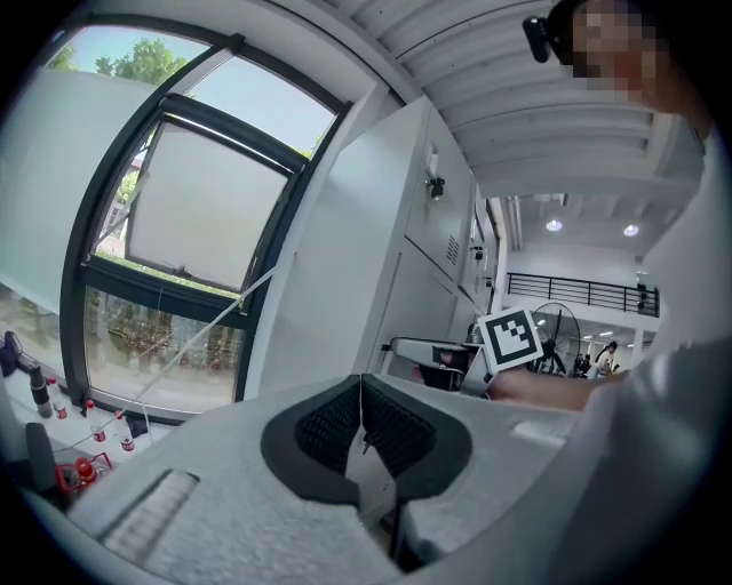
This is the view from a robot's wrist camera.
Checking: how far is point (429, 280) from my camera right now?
Looks like 347 millimetres.
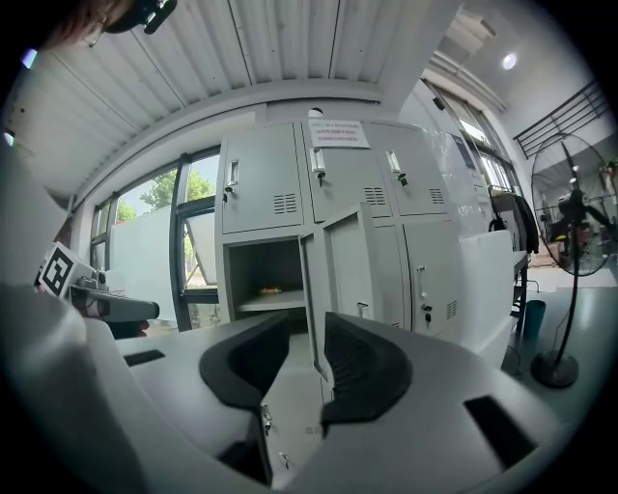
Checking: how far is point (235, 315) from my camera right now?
Looks like 419 millimetres.
